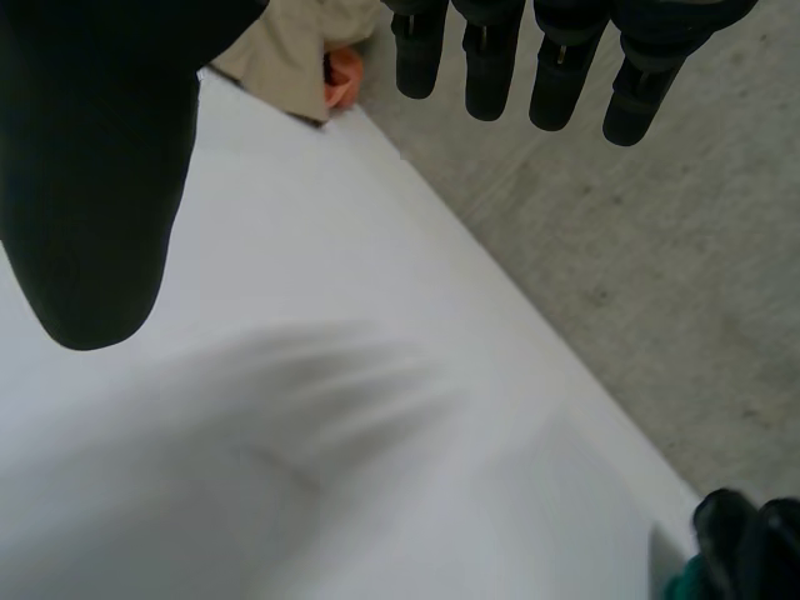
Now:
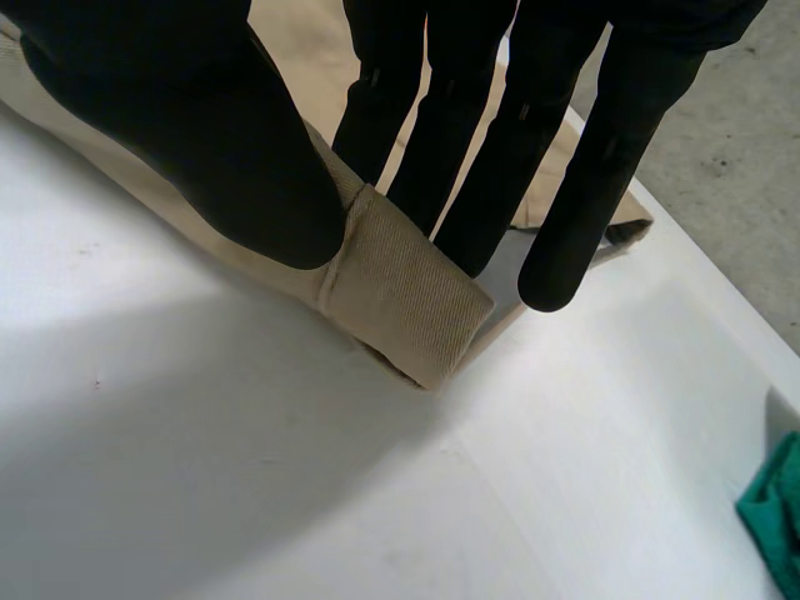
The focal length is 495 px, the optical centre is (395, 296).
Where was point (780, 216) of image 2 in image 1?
[653, 345]
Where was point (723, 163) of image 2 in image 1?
[602, 294]
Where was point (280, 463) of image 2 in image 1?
out of view
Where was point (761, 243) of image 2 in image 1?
[640, 368]
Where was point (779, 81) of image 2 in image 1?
[641, 228]
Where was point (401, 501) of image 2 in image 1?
out of view
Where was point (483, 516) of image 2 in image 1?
out of view
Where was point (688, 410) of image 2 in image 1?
[573, 575]
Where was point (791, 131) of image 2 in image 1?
[655, 271]
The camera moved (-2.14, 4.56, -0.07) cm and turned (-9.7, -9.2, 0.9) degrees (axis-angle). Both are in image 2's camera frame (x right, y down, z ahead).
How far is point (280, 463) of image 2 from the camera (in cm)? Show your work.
Same point in image 1: out of view, so can't triangulate
Estimated depth: about 13.6 cm
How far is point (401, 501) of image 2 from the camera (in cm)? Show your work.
Same point in image 1: out of view, so can't triangulate
Estimated depth: about 15.1 cm
